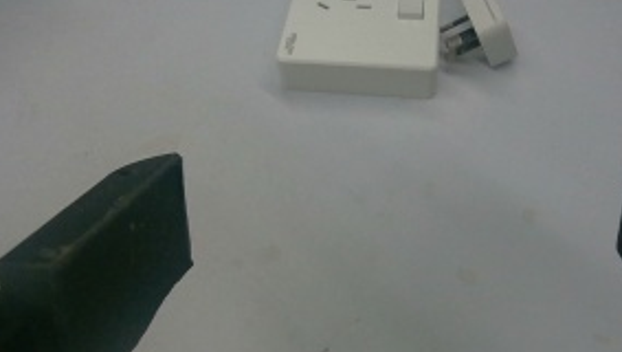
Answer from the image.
Estimate how far from the lens the point at (49,119) is.
[A] 284 millimetres [B] 139 millimetres
[A] 284 millimetres
Which has the larger distance to the camera, the point at (128,20) or the point at (128,245)?
[A] the point at (128,20) [B] the point at (128,245)
[A] the point at (128,20)
In this picture, how far from the camera is the point at (249,251)?
[A] 228 millimetres [B] 112 millimetres [C] 27 millimetres [D] 55 millimetres
[A] 228 millimetres
